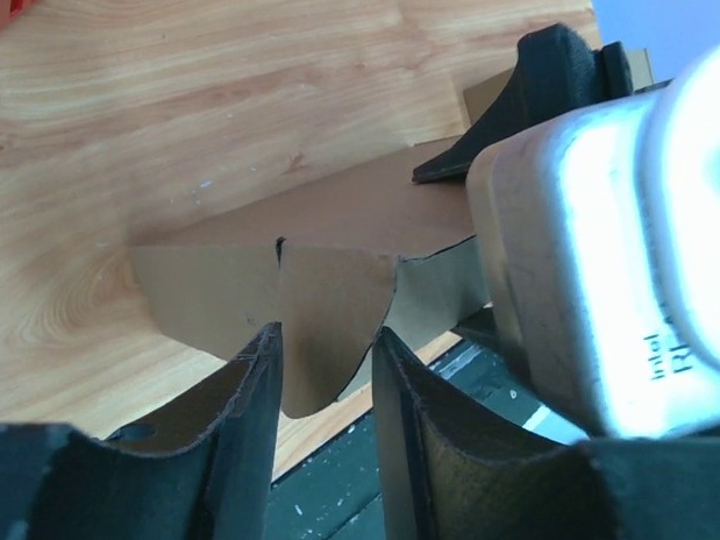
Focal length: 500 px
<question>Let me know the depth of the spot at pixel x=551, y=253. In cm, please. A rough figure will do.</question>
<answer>I'd estimate 6 centimeters.</answer>
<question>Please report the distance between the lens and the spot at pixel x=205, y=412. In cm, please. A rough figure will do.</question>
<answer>Depth: 8 centimeters.</answer>
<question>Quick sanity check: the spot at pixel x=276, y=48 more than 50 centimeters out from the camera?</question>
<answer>nope</answer>
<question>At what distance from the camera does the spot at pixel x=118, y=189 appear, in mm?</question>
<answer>Approximately 304 millimeters.</answer>
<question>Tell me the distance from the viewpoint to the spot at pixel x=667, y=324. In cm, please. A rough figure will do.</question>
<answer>It's about 6 centimeters away.</answer>
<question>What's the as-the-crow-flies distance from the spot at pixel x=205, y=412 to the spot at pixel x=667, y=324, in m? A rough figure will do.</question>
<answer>roughly 0.07 meters</answer>
